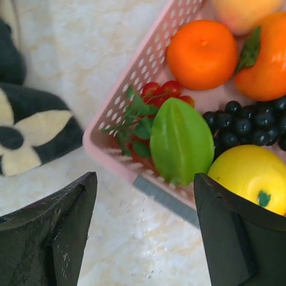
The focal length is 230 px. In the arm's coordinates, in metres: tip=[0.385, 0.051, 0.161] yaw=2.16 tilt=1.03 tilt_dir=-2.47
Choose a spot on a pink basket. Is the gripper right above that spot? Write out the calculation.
Pink basket: at (122, 101)
Going straight down, the gripper lands at: (158, 178)
Offset right in the image ≈ -0.036 m
Offset up in the image ≈ 0.078 m
Image right, in the arm's axes = (cos(yaw), sin(yaw)) = (cos(2.16), sin(2.16)) = (-0.556, 0.831)
Image up, in the arm's axes = (-sin(yaw), cos(yaw)) = (-0.831, -0.556)
Move = offset right × image right + offset up × image up = -0.036 × (-0.556, 0.831) + 0.078 × (-0.831, -0.556) = (-0.045, -0.073) m
Target = tip + move = (0.385, 0.051) + (-0.045, -0.073) = (0.340, -0.022) m
Distance to move = √((-0.045)² + (-0.073)²) = 0.086 m
Lined up (within 0.02 m)? 0.086 ≥ 0.02, so no
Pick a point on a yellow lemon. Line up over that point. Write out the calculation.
Yellow lemon: at (252, 179)
Going straight down, the gripper lands at: (158, 178)
Offset right in the image ≈ 0.085 m
Offset up in the image ≈ -0.002 m
Image right, in the arm's axes = (cos(yaw), sin(yaw)) = (cos(2.16), sin(2.16)) = (-0.556, 0.831)
Image up, in the arm's axes = (-sin(yaw), cos(yaw)) = (-0.831, -0.556)
Move = offset right × image right + offset up × image up = 0.085 × (-0.556, 0.831) + (-0.002) × (-0.831, -0.556) = (-0.046, 0.072) m
Target = tip + move = (0.385, 0.051) + (-0.046, 0.072) = (0.339, 0.123) m
Distance to move = √((-0.046)² + 0.072²) = 0.085 m
Already lined up (within 0.02 m)? 0.085 ≥ 0.02, so no
